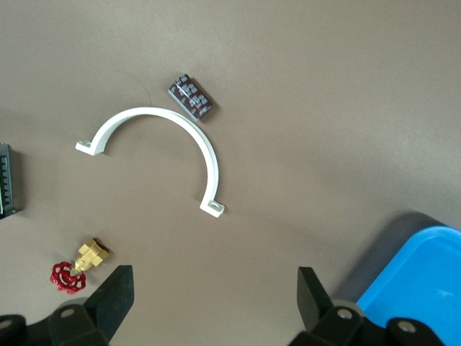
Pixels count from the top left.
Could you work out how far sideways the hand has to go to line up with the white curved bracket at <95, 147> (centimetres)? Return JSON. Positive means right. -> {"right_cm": -15.8}
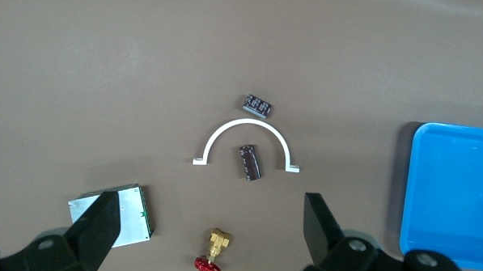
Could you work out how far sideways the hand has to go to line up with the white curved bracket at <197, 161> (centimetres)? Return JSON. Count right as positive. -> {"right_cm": -5.3}
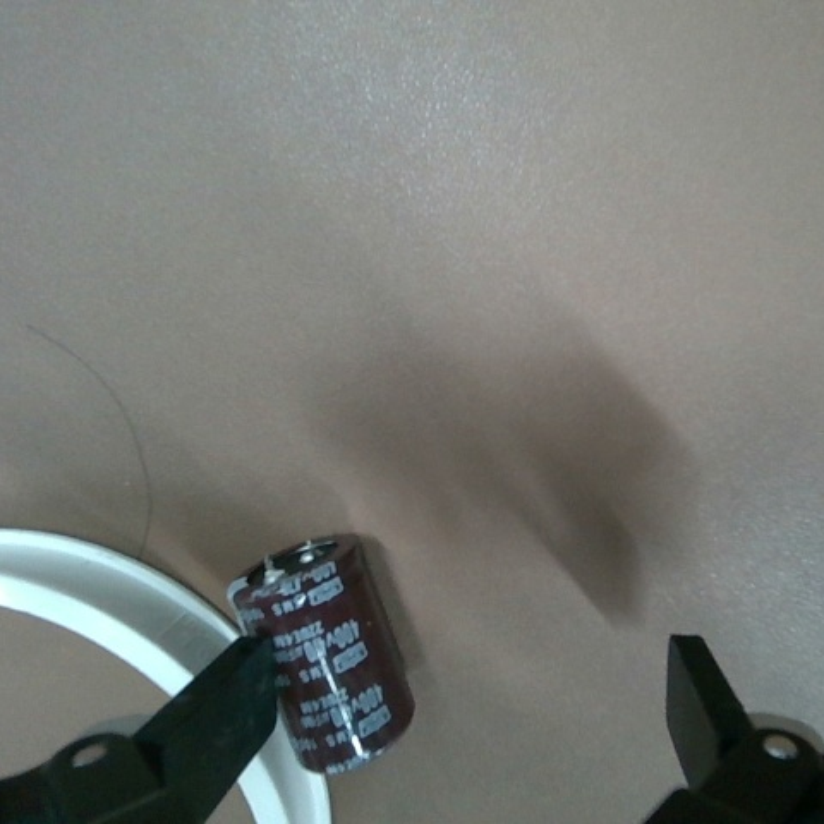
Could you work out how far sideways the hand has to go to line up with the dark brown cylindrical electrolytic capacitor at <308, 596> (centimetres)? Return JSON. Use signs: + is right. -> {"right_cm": -3.3}
